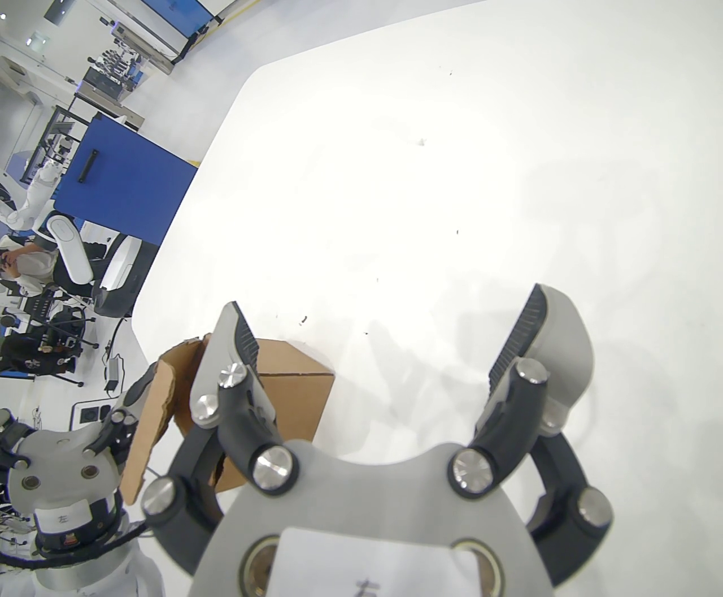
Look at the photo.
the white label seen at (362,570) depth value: 0.043 m
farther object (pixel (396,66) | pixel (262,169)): pixel (262,169)
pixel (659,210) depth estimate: 0.149 m
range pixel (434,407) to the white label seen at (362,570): 0.152 m
